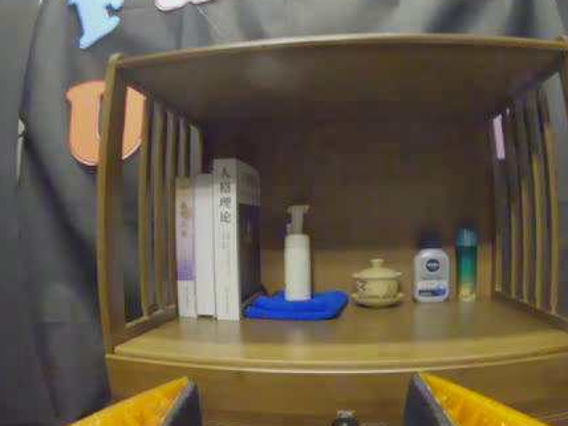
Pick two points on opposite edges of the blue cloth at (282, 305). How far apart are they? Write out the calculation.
True size ≈ 14.4 cm
Opposite edges: (248, 305), (344, 305)
Size in pixels = 344 − 248 = 96 px
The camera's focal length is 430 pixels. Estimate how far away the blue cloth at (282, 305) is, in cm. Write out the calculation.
Depth = focal length × true size / size in pixels = 430 × 14.4 / 96 = 64.5 cm
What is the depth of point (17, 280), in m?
1.02
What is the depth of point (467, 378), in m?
0.38
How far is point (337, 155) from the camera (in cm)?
76.6
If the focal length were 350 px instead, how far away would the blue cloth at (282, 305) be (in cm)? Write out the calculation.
Depth = focal length × true size / size in pixels = 350 × 14.4 / 96 = 52.5 cm
